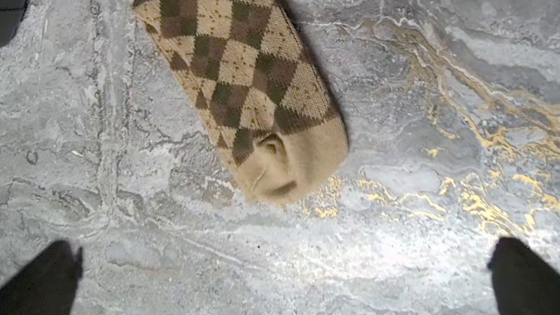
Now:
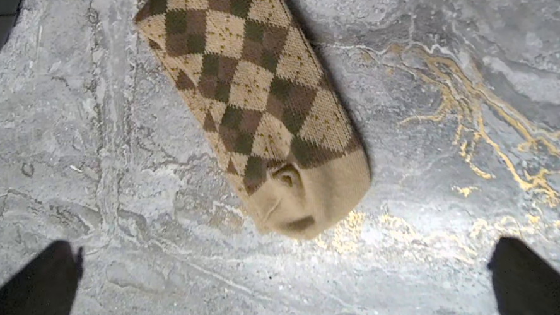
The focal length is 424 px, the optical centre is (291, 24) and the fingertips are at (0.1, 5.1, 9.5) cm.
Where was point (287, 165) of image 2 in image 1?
[272, 134]
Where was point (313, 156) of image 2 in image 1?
[294, 123]
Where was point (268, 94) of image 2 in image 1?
[253, 69]
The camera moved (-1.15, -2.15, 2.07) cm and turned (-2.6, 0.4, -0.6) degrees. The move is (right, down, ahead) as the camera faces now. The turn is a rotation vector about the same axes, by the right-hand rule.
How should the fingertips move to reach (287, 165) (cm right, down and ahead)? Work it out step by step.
Match in image 1: (272, 134)
Lens distortion: small
With the camera's turn undone = (272, 134) rotated by (2.6, -0.4, 0.6) degrees = (268, 114)
Shift in y = 114 − 165 = -51 px
Pixels from centre = 114 − 24 = 90 px
Depth = (focal length × move down − pixels from centre × move ahead) / shift = (424 × (-2.15) − 90 × 2.07) / (-51) = (-911.6 − 186.3) / (-51) = -1097.9 / (-51) = 21.5 cm
Right of the camera ≈ -0.2 cm
Down from the camera ≈ 6.7 cm
Offset = (right, down, depth) − fingertips = (-0.2, 6.7, 21.5) − (0.1, 5.1, 9.5) = (-0.3, 1.6, 12.0) cm
Is that point where the fingertips would close? no
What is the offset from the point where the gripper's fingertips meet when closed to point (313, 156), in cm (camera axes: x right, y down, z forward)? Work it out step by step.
Match in image 1: (294, 123)
Lens distortion: small
With the camera's turn undone = (294, 123) rotated by (2.6, -0.4, 0.6) degrees = (290, 103)
Shift in y = 103 − 156 = -53 px
Pixels from centre = 103 − 24 = 79 px
Depth = (focal length × move down − pixels from centre × move ahead) / shift = (424 × (-2.15) − 79 × 2.07) / (-53) = (-911.6 − 163.53) / (-53) = -1075.13 / (-53) = 20.3 cm
Right of the camera ≈ 1.1 cm
Down from the camera ≈ 5.9 cm
Offset = (right, down, depth) − fingertips = (1.1, 5.9, 20.3) − (0.1, 5.1, 9.5) = (1.0, 0.8, 10.8) cm
Is that point where the fingertips would close? no
